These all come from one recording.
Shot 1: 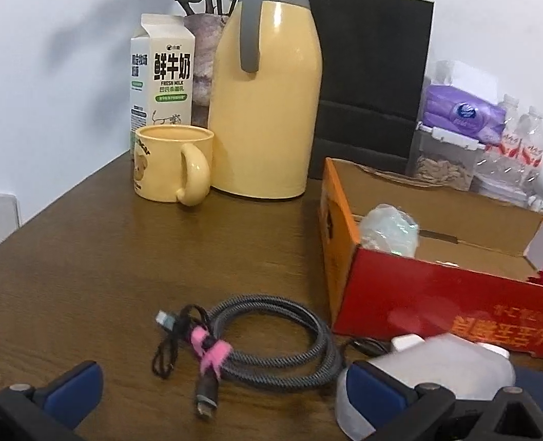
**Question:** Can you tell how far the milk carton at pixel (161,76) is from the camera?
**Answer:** 497 mm

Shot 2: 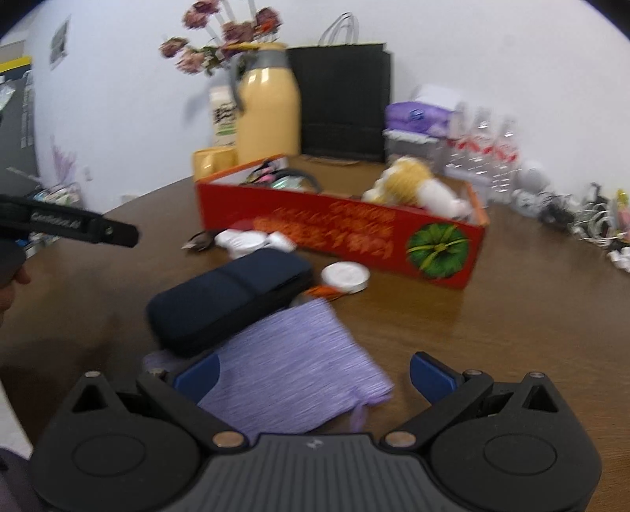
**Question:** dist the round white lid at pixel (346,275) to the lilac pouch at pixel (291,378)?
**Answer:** 120 mm

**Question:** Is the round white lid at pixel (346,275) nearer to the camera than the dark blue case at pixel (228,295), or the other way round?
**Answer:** the dark blue case

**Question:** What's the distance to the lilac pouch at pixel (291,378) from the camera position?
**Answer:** 174 mm

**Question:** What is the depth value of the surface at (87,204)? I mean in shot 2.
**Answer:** 1342 mm

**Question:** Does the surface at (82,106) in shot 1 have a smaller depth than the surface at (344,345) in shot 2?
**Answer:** no

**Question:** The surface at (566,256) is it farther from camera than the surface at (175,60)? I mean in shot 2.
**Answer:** no

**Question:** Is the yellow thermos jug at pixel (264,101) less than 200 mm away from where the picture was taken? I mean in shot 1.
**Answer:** no

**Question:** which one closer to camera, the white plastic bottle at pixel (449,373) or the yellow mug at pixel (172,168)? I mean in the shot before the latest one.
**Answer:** the white plastic bottle

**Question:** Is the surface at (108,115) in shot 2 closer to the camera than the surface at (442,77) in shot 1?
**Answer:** no

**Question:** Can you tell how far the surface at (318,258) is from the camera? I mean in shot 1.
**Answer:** 363 mm

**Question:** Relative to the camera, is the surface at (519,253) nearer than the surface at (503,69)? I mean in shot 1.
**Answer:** yes

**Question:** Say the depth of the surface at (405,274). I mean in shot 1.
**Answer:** 234 mm

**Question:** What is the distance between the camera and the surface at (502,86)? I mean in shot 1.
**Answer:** 627 mm

